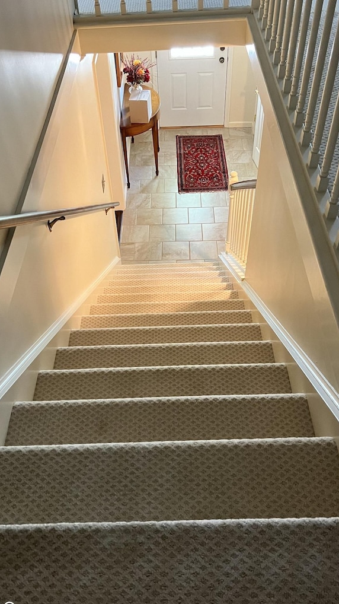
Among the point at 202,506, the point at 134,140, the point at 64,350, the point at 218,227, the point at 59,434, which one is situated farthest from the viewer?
the point at 134,140

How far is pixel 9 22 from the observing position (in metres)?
1.63

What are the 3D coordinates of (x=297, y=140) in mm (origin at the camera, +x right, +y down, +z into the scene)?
(474, -600, 1729)

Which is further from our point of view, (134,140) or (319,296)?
(134,140)

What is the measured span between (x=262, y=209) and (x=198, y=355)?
3.66ft

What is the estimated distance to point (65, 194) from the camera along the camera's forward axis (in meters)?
2.70

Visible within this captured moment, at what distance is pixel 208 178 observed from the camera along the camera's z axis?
21.4ft

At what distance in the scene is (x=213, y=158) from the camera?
6.89 metres

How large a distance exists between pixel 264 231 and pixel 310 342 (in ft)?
3.82

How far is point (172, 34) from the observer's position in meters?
2.89

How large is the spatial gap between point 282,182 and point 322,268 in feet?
2.11

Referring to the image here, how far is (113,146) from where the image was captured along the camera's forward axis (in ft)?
16.4

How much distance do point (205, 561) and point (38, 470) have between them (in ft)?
1.92

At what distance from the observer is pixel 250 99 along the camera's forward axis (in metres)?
7.17

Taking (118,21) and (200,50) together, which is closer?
(118,21)

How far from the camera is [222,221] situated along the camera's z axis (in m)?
5.90

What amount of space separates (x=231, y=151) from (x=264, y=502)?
6393 mm

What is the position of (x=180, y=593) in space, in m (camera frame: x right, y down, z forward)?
(0.02, 0.61, 1.00)

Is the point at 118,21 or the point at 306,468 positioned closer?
the point at 306,468

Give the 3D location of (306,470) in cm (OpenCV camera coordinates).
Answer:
(40, 49, 139)

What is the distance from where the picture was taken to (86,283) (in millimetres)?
3370

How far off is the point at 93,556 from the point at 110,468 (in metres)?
0.33

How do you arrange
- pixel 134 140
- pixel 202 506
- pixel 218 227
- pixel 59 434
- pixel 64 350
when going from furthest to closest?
1. pixel 134 140
2. pixel 218 227
3. pixel 64 350
4. pixel 59 434
5. pixel 202 506
